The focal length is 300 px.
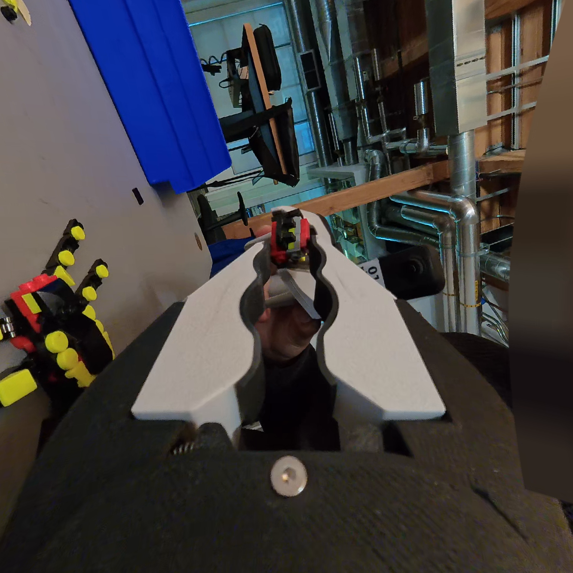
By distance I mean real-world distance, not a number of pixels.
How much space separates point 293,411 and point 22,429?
24.8cm

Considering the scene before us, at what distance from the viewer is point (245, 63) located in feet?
5.14

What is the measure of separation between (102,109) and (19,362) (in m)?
0.27

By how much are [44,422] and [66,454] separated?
0.09 metres

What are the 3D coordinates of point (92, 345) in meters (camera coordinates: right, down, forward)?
(-0.082, 0.024, 0.132)

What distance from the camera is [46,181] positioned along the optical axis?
6.71 inches

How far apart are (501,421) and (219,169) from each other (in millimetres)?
359

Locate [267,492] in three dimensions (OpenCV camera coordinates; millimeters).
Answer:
(-3, 33, 50)

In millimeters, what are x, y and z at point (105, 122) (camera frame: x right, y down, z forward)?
(-173, -158, 284)

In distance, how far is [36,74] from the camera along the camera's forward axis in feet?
0.63

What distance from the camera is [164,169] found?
352 mm

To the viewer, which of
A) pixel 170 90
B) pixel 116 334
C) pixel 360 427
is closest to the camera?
pixel 360 427

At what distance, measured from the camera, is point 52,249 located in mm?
158

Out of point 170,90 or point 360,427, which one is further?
point 170,90

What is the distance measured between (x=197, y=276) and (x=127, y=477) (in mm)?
427

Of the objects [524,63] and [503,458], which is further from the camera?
[524,63]

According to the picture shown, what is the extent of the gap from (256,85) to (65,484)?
70.34 inches

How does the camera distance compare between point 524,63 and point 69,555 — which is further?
point 524,63

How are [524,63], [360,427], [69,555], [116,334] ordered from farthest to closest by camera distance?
[524,63] > [116,334] > [360,427] > [69,555]

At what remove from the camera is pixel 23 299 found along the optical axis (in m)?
0.11

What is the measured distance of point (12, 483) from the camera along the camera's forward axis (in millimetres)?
107

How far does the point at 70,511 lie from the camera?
0.171 feet

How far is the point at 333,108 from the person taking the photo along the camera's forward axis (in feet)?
15.49
